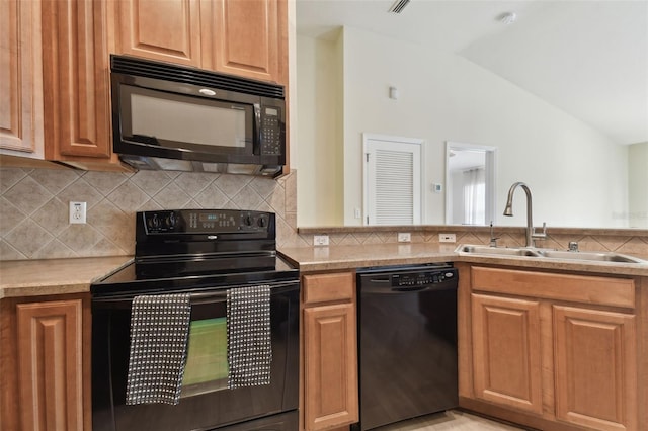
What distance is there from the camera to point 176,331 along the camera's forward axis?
105cm

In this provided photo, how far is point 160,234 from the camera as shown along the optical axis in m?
1.58

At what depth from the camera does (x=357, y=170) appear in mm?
3396

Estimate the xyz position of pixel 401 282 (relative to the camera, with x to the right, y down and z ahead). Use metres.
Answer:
(0.40, 0.34, 1.48)

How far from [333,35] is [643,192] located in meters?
7.26

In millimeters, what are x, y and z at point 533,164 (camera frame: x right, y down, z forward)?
(3257, -796, 4492)

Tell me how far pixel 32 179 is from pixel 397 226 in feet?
7.29

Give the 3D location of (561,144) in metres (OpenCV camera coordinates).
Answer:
(3.93, -1.18, 4.77)

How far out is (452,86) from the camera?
3.92 metres

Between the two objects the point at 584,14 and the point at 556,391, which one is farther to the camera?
the point at 584,14

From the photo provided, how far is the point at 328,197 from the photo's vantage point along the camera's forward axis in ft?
11.4

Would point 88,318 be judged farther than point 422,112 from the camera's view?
No

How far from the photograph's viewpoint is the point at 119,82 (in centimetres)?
123

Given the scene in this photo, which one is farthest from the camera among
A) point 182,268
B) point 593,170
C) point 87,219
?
point 593,170

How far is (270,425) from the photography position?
124 centimetres

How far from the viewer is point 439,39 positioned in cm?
355

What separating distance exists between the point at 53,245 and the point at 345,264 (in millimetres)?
1511

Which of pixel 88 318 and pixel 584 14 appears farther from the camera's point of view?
pixel 584 14

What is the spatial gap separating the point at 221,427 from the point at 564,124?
20.3ft

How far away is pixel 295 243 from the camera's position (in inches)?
76.8

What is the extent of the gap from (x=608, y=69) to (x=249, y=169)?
504 centimetres

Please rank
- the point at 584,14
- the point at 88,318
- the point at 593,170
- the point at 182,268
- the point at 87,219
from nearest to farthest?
the point at 88,318 < the point at 182,268 < the point at 87,219 < the point at 584,14 < the point at 593,170

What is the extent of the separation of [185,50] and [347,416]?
1.94 m
